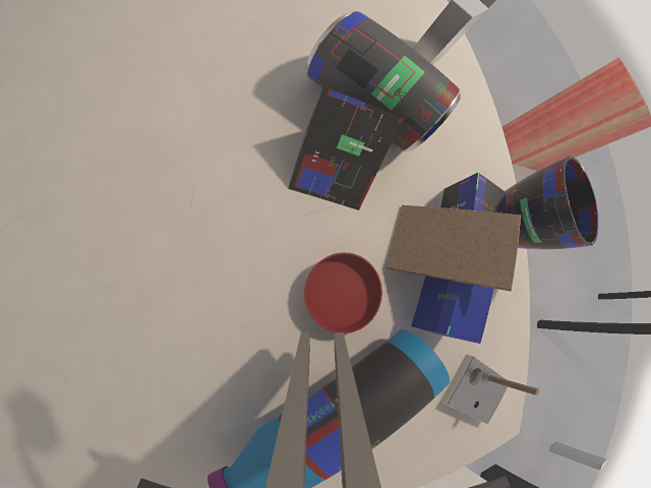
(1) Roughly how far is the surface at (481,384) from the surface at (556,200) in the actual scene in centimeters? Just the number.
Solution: 18.0
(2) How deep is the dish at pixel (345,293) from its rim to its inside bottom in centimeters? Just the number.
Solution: 1.1
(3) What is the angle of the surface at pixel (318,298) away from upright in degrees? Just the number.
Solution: 90
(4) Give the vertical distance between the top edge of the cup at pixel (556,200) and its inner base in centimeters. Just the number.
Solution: 10.0
